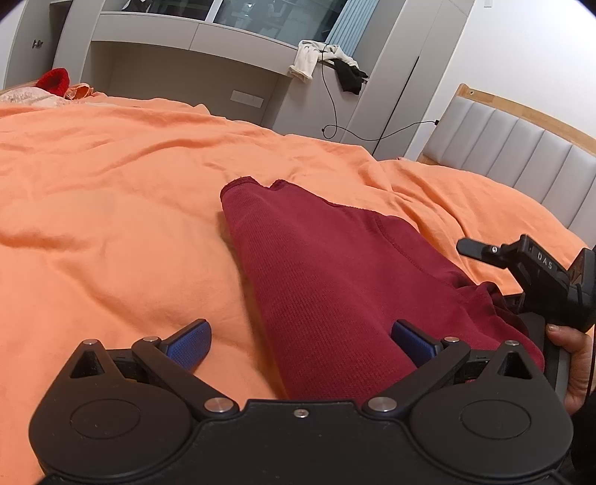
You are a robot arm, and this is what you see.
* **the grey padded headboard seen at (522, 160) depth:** 87.6 cm.
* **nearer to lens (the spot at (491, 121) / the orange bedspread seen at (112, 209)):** The orange bedspread seen at (112, 209).
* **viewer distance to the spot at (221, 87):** 179.9 cm.
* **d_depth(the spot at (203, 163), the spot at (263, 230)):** 10.7 cm.
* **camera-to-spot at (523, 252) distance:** 17.1 cm.
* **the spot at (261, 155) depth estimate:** 38.9 cm.
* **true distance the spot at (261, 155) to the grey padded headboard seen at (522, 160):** 115.7 cm.
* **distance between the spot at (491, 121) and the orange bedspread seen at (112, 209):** 151.5 cm.
